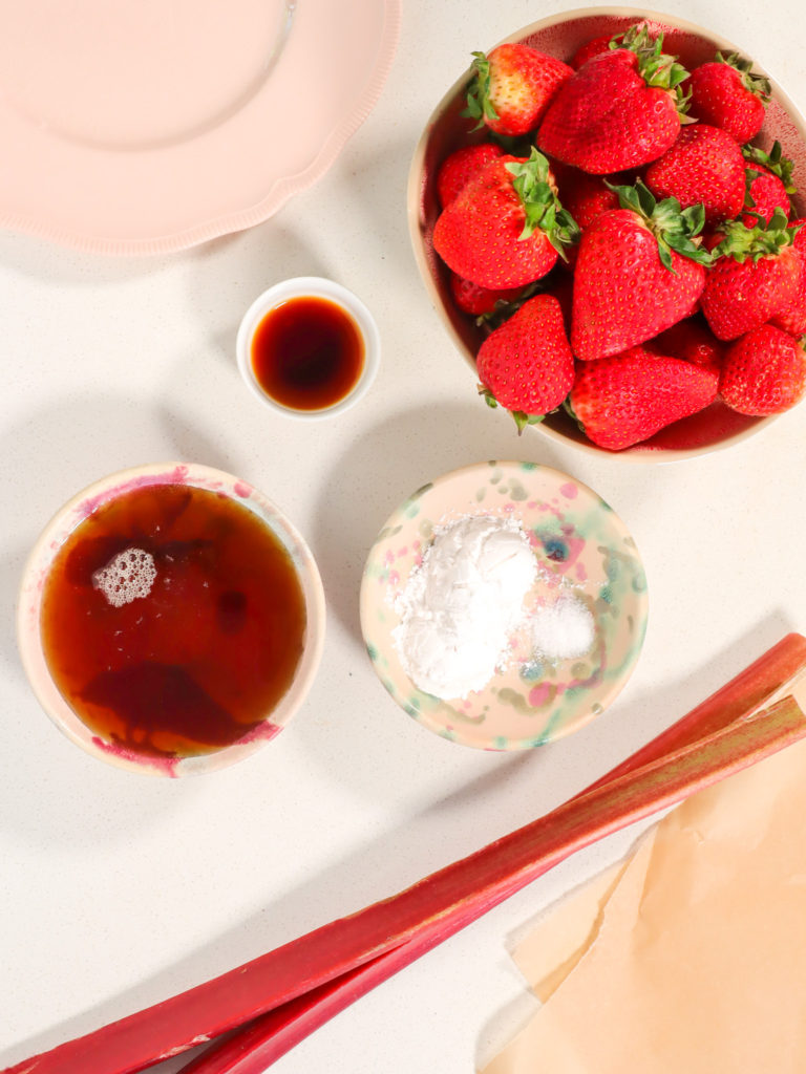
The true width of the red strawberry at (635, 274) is 38 millimetres.
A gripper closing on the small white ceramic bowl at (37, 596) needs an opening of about 101 millimetres.
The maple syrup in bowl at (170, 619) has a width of 102 millimetres.
